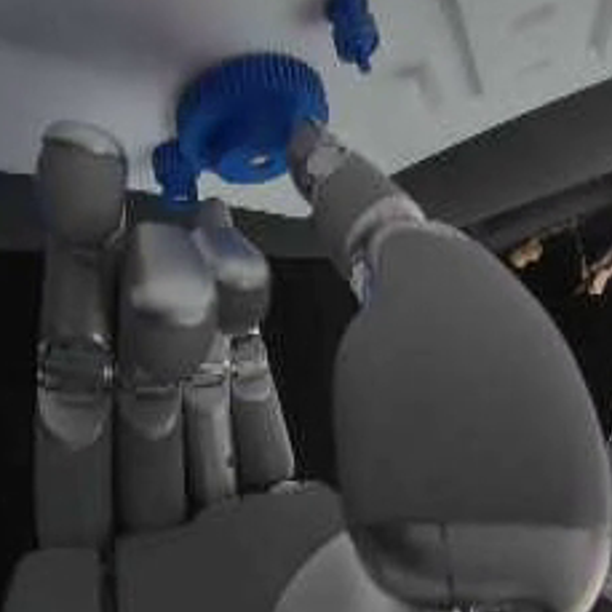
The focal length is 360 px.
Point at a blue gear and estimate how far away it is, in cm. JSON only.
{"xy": [239, 121], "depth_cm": 11.9}
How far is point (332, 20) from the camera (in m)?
0.095
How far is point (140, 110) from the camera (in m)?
0.118
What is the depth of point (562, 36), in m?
0.116
